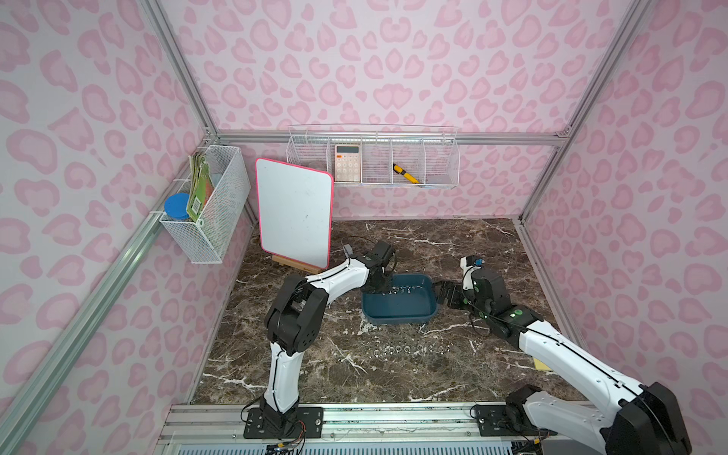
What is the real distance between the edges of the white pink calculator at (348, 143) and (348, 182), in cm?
12.8
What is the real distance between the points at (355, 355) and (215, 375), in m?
0.415
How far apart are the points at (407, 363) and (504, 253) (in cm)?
58.1
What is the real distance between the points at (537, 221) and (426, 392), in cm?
85.0
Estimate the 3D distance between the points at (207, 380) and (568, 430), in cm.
90.1
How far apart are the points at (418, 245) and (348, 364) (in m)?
0.522
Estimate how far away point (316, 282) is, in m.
0.568
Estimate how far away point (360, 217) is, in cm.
126.8
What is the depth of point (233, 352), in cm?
87.7
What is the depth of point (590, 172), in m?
0.912
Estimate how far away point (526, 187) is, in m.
1.155
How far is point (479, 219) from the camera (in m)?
1.233
